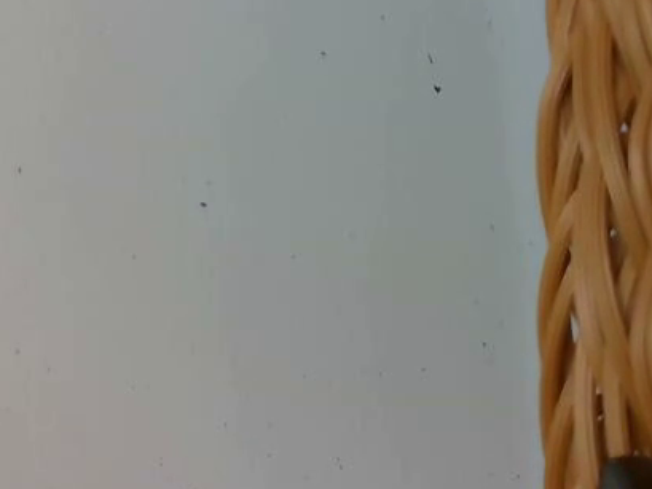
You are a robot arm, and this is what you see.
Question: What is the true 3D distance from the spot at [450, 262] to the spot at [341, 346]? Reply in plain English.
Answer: 5.0 centimetres

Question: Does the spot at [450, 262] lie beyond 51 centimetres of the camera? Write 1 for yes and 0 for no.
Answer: 0

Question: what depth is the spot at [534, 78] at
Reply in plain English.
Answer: Estimated at 35.2 centimetres.

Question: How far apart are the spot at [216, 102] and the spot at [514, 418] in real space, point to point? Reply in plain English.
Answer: Estimated: 14.3 centimetres.

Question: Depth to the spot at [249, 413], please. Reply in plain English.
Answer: Its depth is about 28.3 centimetres.

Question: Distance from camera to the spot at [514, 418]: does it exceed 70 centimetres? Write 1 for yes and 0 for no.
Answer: 0

